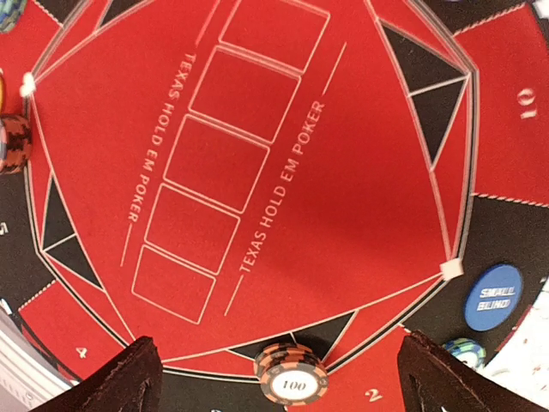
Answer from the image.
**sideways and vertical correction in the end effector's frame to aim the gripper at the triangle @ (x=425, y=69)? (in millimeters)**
75 mm to the right and 96 mm up

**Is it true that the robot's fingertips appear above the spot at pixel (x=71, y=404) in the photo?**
yes

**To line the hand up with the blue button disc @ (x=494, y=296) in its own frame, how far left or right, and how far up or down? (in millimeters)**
140 mm to the right and 29 mm down

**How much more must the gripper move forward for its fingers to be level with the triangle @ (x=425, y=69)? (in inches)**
3.1 in

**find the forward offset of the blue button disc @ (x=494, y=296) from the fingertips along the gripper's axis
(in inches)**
1.7 in

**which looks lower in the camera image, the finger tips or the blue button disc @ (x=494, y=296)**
the finger tips

